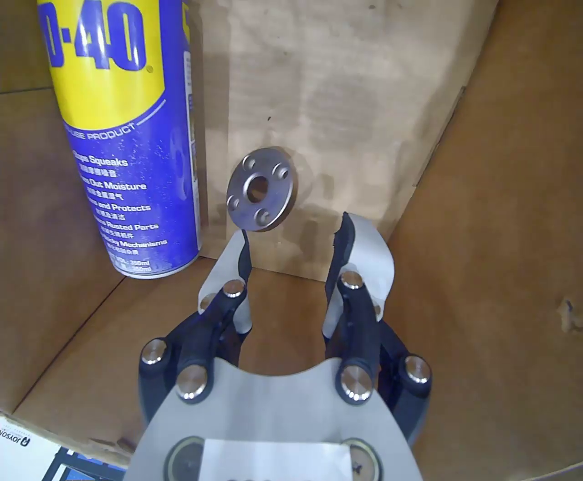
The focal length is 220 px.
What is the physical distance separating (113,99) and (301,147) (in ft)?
0.34

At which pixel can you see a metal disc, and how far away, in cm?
(261, 188), 15.6 cm

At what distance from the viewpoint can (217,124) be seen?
0.483 ft

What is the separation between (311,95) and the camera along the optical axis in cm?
13.2

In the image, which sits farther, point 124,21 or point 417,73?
point 417,73

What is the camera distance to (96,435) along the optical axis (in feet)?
0.34

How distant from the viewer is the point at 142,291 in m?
0.18

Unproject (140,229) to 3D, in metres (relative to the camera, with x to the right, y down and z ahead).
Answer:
(-0.081, -0.002, 0.127)

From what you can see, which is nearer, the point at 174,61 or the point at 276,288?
the point at 174,61

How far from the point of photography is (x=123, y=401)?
118 mm

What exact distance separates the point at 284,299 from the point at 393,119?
164mm

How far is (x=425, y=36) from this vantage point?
0.352 feet

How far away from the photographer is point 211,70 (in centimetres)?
13.0

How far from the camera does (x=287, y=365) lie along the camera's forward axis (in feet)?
0.52

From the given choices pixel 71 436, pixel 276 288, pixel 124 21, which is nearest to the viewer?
pixel 124 21

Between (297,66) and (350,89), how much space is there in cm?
3.4

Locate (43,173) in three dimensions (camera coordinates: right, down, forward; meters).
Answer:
(-0.119, -0.030, 0.103)

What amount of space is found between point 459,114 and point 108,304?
276 mm
